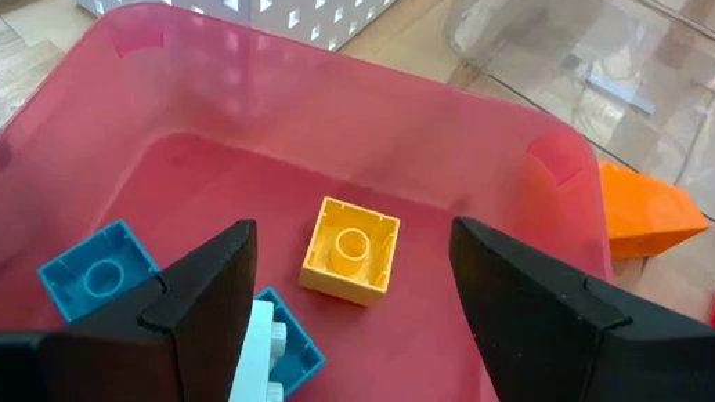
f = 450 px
Operator: Which sideways direction, left or right, would not bring the gripper nearer to the blue brick at (108, 264) as the camera sees it?
(1) right
(2) left
Robot: (1)
Operator: If the blue brick at (108, 264) were slid right in the camera's view with the gripper held still, would the two get closer?
(1) no
(2) yes
Robot: (2)
